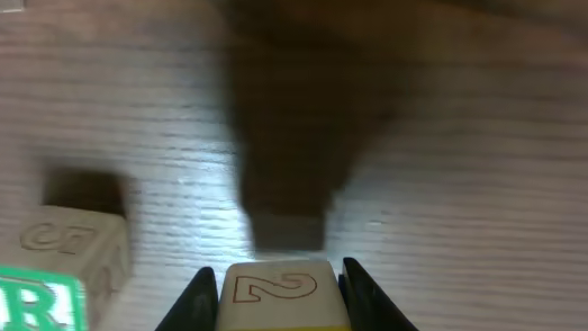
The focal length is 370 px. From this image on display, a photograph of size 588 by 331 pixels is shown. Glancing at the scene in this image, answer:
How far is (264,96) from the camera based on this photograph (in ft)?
0.335

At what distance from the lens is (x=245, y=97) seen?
0.102m

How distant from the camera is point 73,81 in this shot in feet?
0.329

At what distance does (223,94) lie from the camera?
4.00 inches

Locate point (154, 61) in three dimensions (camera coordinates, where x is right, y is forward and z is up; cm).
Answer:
(-3.9, 9.8, 2.9)

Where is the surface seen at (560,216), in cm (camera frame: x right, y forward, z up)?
(8.1, 11.6, -1.6)

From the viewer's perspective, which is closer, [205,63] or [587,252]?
[205,63]

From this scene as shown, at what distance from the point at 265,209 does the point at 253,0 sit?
0.061 metres

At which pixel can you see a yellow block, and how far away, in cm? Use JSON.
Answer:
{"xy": [281, 292], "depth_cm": 8.5}

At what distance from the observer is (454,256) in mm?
122

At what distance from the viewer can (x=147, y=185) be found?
113mm

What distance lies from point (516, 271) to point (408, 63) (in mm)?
79

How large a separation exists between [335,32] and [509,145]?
6.0 centimetres

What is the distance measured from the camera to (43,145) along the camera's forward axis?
108 millimetres

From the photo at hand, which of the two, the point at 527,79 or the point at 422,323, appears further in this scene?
the point at 422,323

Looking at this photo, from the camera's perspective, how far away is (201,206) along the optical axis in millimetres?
115

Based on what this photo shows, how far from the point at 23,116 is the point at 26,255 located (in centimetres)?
4.2

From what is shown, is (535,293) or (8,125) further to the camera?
(535,293)
